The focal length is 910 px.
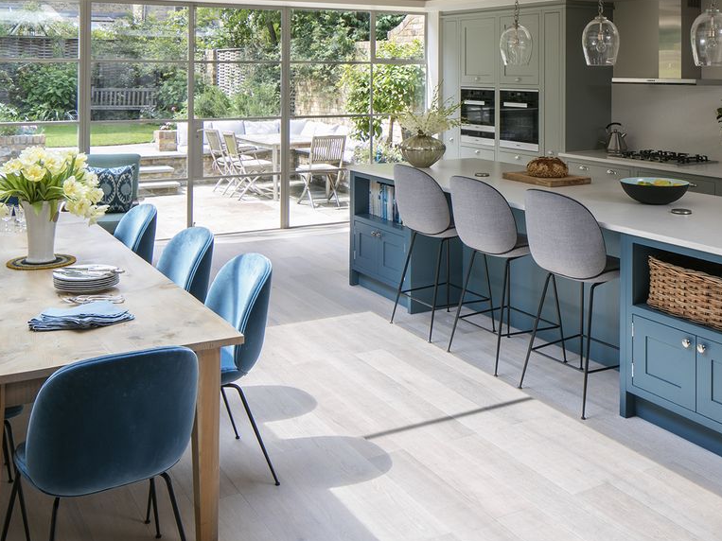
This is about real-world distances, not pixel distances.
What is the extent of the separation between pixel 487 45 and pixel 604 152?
1570mm

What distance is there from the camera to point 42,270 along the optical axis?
3990 mm

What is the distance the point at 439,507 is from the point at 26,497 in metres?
1.56

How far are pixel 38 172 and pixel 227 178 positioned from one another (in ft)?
17.2

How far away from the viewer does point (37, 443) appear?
2486 mm

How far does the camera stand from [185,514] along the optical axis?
334 cm

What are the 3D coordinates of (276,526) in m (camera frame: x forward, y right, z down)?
(3.24, -0.30, 0.90)

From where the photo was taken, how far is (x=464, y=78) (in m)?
9.13

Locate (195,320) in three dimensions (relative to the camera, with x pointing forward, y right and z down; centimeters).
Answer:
(314, -56, 17)

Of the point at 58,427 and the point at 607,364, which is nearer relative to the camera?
the point at 58,427

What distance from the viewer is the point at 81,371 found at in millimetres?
2432

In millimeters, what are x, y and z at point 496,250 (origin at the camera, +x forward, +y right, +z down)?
(4871, 726, -109)

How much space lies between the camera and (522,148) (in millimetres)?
8507

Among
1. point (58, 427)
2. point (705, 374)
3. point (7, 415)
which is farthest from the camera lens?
point (705, 374)

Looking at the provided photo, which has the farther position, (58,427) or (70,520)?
(70,520)

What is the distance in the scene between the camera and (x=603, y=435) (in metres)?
4.02

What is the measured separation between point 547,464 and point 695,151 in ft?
15.2

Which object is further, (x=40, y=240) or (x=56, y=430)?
(x=40, y=240)

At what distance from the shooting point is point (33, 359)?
108 inches

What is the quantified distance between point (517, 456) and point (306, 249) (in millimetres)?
4865

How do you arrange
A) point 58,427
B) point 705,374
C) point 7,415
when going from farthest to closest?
point 705,374 → point 7,415 → point 58,427

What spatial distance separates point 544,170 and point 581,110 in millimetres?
2737

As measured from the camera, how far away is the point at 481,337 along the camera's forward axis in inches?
218
